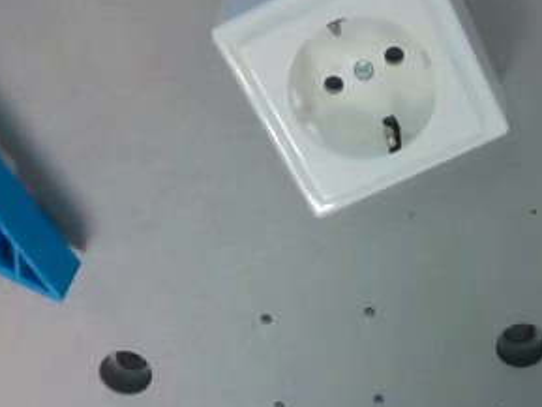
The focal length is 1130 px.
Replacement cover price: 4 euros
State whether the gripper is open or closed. Can't tell from this view
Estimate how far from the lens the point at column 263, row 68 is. 309 mm
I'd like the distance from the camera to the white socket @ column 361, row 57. 322 mm
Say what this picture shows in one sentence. A white power socket sits on a grey surface with several holes in it, and part of a blue object shows at the left edge.
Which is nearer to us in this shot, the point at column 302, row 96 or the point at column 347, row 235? the point at column 302, row 96
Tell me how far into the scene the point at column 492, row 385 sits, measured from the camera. 401 mm
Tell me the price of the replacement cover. The replacement cover costs 4 euros.
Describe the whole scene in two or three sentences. A square white power socket with a round recess lies at an angle on a plain grey surface. The surface has small holes and two larger dark ones near the bottom. A blue piece with cut-out openings pokes in from the left edge.
